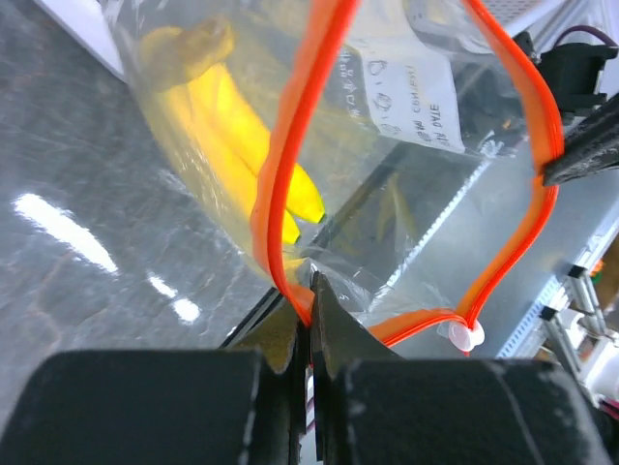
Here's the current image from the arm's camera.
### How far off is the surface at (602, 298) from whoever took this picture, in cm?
121.8cm.

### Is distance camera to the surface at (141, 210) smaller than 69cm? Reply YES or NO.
YES.

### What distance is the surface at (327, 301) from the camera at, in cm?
11.3cm.

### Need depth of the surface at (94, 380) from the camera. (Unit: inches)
1.3in.

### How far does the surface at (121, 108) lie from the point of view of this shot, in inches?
12.7in.

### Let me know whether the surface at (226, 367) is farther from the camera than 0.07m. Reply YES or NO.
NO.

